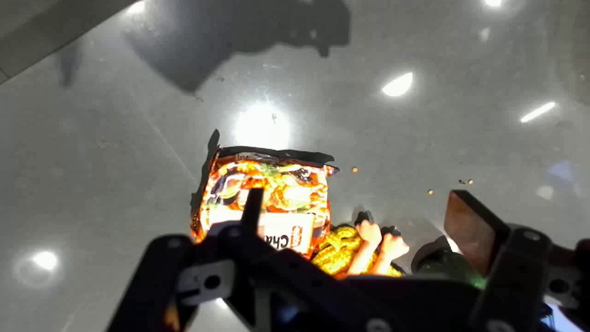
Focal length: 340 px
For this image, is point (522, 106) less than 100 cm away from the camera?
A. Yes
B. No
A. Yes
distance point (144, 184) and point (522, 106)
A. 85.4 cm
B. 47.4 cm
B. 47.4 cm
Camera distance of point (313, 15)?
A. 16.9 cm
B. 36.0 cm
B. 36.0 cm
